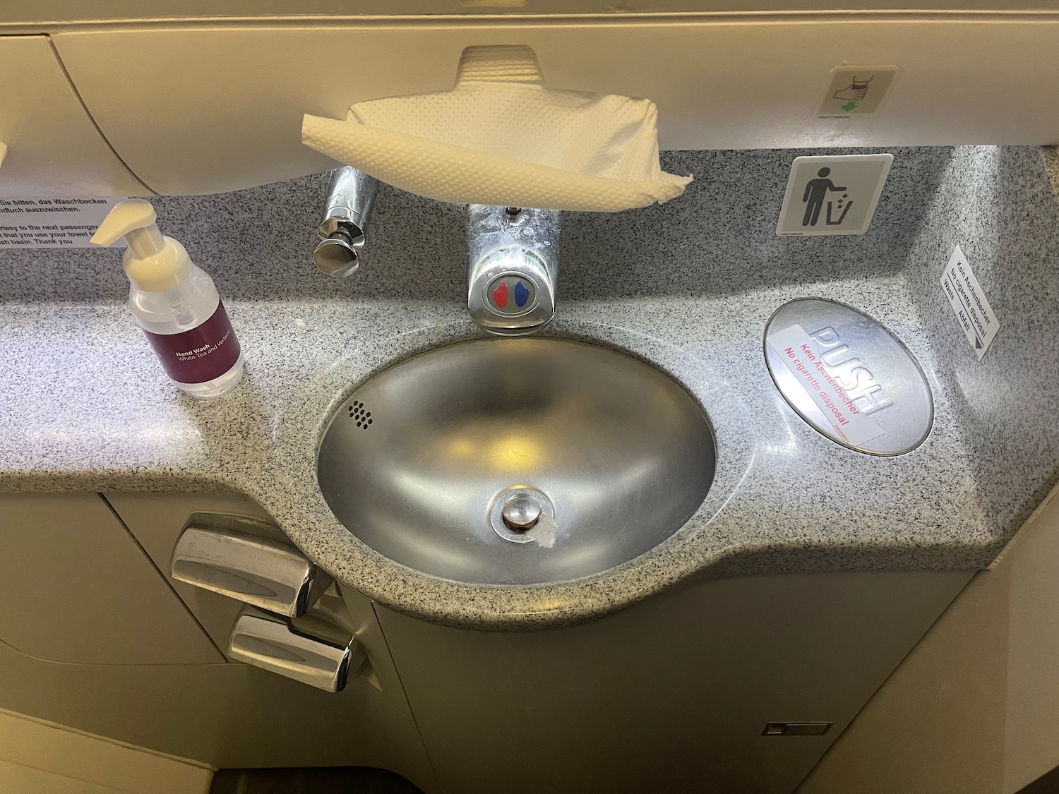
straight-line distance the paper towel at (505,142) to the airplane lavatory sink at (517,461): 11.6 in
distance between the chrome lever handle at (248,569) and the soap dispenser bottle at (175,303): 7.5 in
distance camera to the paper towel at (505,142): 22.9 in
camera-to-oval push flap at (847,376) distance: 29.5 in
